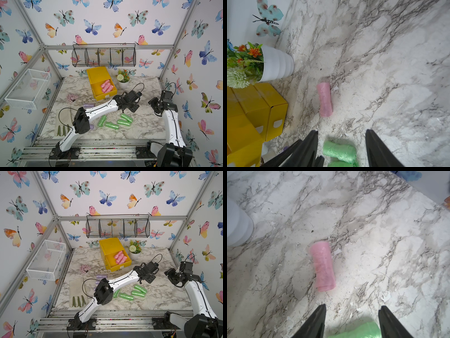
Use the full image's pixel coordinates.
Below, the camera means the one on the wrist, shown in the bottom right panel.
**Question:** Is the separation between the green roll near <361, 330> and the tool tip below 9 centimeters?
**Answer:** No

